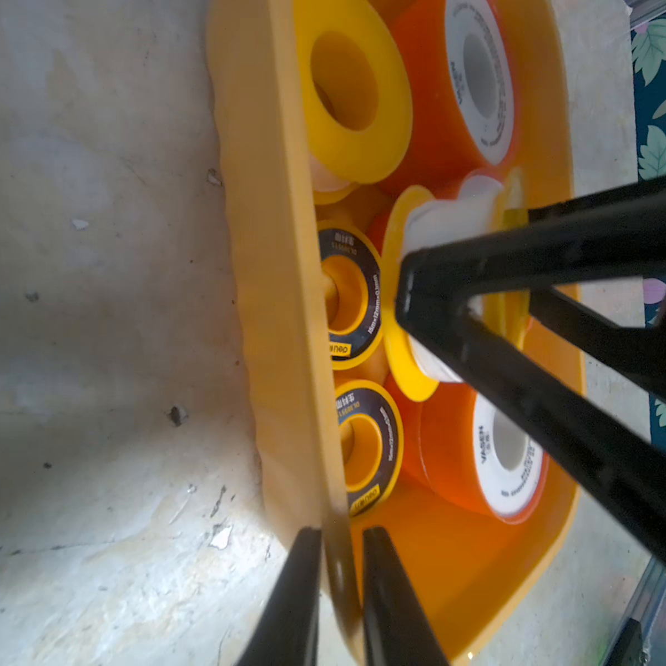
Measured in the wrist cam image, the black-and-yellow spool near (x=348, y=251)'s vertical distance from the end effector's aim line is 5.3 cm up.
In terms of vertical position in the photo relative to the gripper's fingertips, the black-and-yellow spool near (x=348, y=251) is further up.
